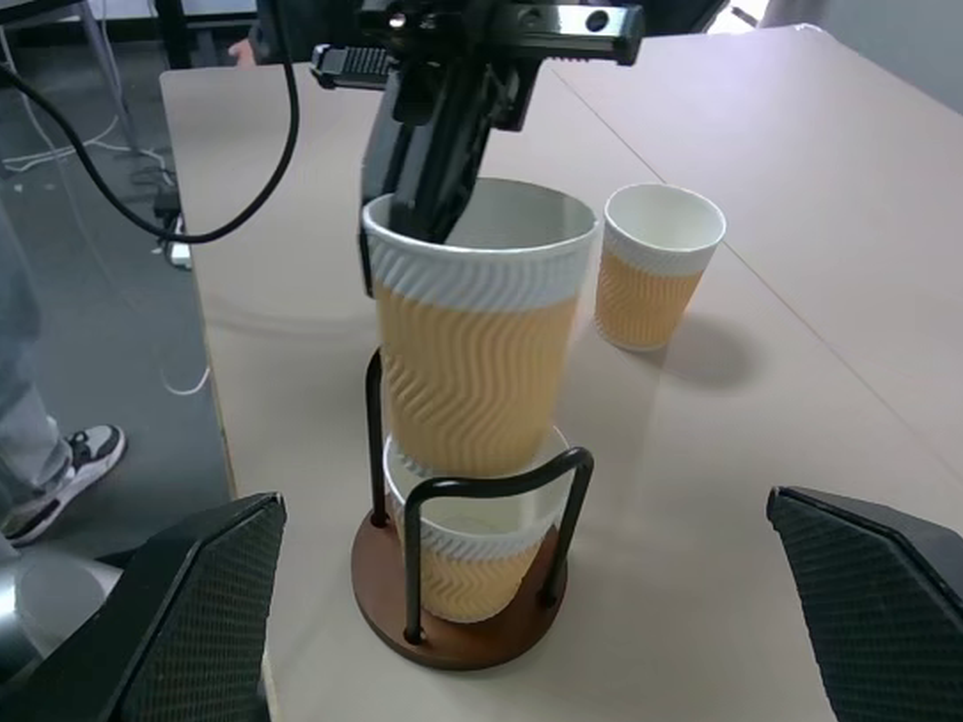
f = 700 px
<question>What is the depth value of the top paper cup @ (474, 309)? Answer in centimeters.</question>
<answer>20 cm</answer>
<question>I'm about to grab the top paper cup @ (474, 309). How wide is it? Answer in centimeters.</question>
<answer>6 cm</answer>
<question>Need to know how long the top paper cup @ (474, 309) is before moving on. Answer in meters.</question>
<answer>0.10 m</answer>
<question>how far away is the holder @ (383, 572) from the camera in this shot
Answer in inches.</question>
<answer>13 in</answer>
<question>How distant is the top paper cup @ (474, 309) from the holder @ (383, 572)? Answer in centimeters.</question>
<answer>17 cm</answer>
